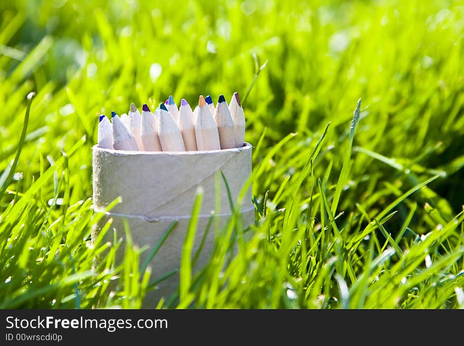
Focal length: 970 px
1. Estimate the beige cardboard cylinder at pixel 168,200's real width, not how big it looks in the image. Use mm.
about 50 mm
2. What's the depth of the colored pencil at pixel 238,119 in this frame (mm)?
about 328 mm
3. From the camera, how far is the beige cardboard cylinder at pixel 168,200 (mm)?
about 312 mm
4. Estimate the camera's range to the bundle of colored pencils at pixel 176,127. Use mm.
about 317 mm
